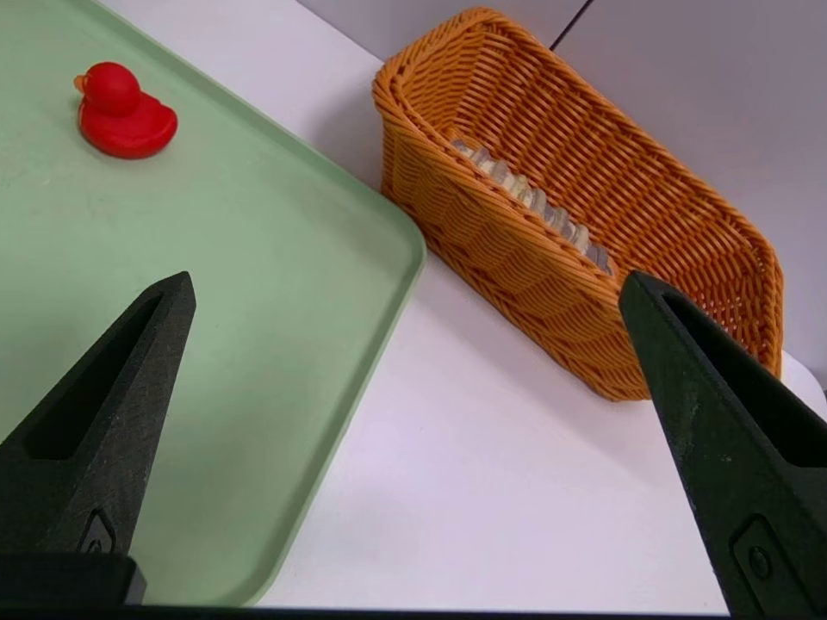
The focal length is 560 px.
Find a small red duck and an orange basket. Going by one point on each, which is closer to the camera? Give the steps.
Small red duck: pixel (128, 126), depth ≈ 29.7 cm
Orange basket: pixel (476, 84), depth ≈ 43.2 cm
Depths: 29.7 < 43.2
Answer: small red duck
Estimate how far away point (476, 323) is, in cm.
36.6
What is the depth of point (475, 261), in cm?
36.1
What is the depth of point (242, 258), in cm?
31.0
